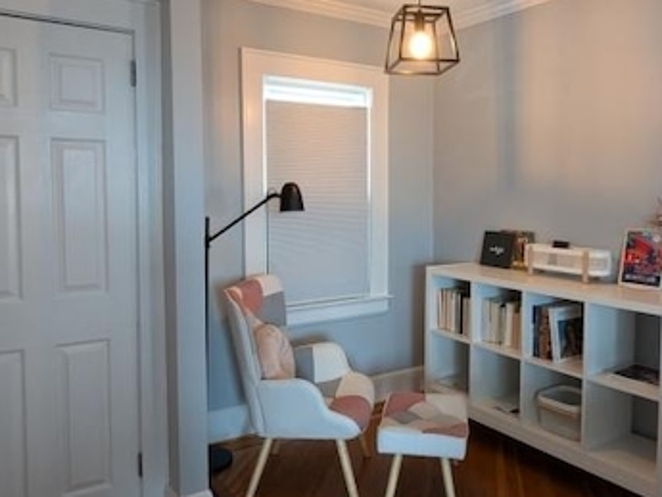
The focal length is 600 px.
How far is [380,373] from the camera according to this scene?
3792 mm

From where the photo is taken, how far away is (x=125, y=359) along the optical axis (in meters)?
2.41

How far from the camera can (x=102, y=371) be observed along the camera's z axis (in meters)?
2.38

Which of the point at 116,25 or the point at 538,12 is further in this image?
the point at 538,12

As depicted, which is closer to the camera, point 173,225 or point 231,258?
point 173,225

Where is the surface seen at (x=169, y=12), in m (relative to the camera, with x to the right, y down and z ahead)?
(-0.60, -0.89, 2.23)

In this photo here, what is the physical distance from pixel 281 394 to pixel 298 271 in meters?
0.95

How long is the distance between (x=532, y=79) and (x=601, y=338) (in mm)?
1425

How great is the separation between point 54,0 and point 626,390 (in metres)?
2.69

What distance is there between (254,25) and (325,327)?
5.71ft

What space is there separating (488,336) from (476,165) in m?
1.05

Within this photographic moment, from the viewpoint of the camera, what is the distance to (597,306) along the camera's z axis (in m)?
2.55

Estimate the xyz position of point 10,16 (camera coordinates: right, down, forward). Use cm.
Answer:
(-112, -81, 210)

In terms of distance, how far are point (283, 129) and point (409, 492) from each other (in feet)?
6.38

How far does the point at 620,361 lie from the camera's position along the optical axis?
8.84 feet

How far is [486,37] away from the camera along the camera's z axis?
3391 millimetres

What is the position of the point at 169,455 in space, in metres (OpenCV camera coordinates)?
(-0.64, 0.83, 2.48)

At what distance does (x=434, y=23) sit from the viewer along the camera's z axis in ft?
7.34

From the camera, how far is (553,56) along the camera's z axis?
3.02 m

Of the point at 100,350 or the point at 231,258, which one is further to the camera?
the point at 231,258

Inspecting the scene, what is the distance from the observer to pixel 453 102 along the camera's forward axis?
144 inches
